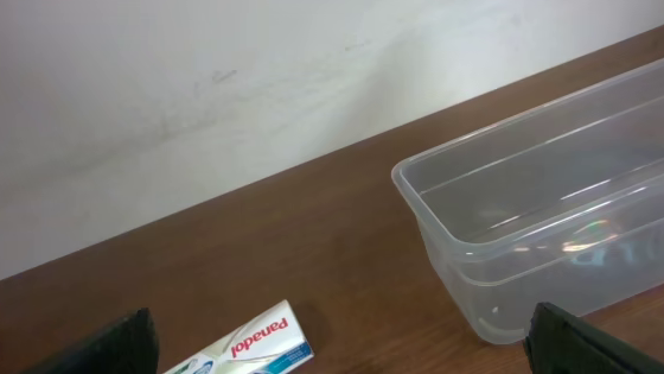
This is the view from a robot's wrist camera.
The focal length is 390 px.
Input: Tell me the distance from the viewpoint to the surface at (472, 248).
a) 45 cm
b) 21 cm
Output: b) 21 cm
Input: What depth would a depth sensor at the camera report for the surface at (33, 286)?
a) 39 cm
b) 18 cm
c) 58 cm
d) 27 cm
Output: c) 58 cm
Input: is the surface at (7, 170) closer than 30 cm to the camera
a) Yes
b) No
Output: b) No
